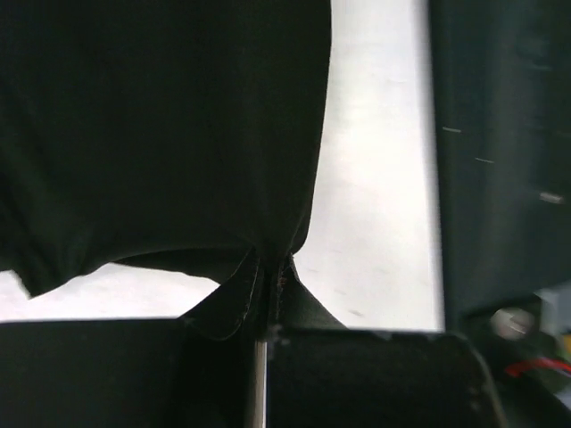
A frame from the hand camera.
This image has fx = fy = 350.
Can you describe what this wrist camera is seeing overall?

A dark, nearly black cloth hangs pinched between two black gripper fingers at the bottom of the view. Behind it is a blurry white surface, with another dark area on the right side. Something small and red shows near the lower right corner.

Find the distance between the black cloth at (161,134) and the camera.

About 19.6 cm.

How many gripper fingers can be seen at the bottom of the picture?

There are two gripper fingers.

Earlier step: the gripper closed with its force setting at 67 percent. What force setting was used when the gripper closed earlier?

67 percent

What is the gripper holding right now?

A dark cloth

